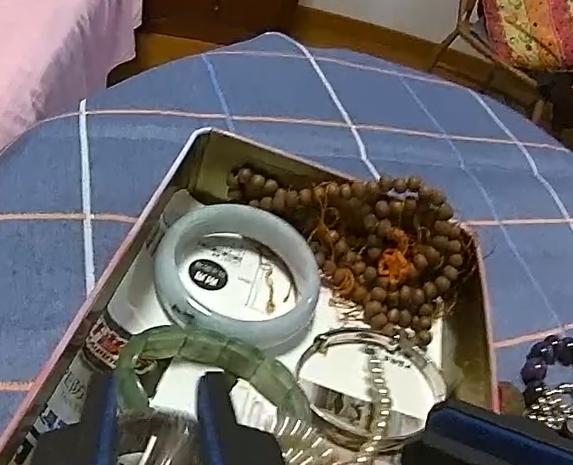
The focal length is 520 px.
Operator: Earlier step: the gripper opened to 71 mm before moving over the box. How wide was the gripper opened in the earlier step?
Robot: 71 mm
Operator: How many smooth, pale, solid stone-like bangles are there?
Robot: One
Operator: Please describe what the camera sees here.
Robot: An open rectangular box holding bangles, bracelets and a string of brown beads sits on a blue checked cloth. Some dark purple beads lie outside the box on the right. Dark gripper parts show at the bottom, and pink fabric and a wooden floor are in the background.
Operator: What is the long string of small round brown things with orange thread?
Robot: A string of brown beads
Operator: Depth estimate for the tin at [470, 348], please. Round it.
Robot: 21 cm.
